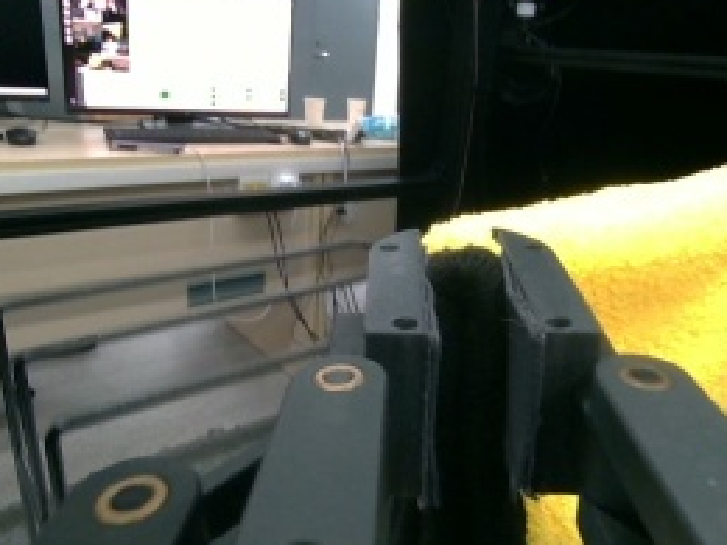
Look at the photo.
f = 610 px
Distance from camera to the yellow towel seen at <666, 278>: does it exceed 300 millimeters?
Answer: No
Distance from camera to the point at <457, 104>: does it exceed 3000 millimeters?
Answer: No
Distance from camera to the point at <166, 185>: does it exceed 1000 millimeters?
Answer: Yes
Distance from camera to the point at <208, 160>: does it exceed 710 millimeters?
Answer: Yes
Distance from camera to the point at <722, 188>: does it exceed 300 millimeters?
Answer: No
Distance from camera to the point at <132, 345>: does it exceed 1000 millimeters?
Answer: Yes
